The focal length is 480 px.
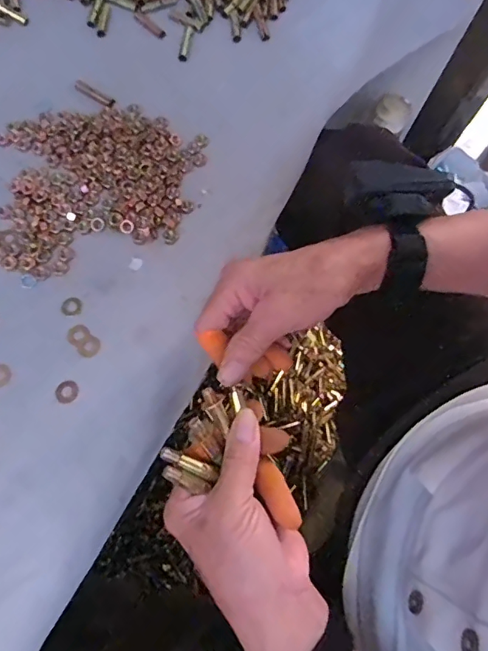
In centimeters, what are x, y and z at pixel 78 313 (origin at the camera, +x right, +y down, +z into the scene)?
(-13.7, -1.1, 39.3)

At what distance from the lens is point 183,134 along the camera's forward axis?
0.451 m

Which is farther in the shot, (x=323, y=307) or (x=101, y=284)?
(x=101, y=284)

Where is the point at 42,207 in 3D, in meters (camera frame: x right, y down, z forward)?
(-0.181, -0.106, 0.415)

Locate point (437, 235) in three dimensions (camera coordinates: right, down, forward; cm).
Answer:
(12.9, -6.1, 32.4)

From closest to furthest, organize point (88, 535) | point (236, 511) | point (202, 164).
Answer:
point (236, 511)
point (88, 535)
point (202, 164)

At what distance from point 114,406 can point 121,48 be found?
0.374 metres

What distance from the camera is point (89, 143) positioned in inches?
17.30

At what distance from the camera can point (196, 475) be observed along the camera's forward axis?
31.6 cm

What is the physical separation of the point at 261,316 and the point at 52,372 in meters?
0.180

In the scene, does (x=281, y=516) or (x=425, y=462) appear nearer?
(x=281, y=516)

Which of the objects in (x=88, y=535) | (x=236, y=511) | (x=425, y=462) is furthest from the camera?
(x=425, y=462)

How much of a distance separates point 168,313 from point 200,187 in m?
0.124

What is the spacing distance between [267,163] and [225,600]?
0.367m

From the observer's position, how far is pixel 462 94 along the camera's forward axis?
910 mm

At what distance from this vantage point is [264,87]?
1.660 ft

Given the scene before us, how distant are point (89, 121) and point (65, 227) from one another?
0.119 meters

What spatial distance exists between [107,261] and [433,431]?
30.6cm

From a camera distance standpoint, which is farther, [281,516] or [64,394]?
[64,394]

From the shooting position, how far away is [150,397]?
1.260ft

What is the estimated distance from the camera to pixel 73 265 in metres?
0.403

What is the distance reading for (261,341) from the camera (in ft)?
1.018

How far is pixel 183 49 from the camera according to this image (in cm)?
48.2
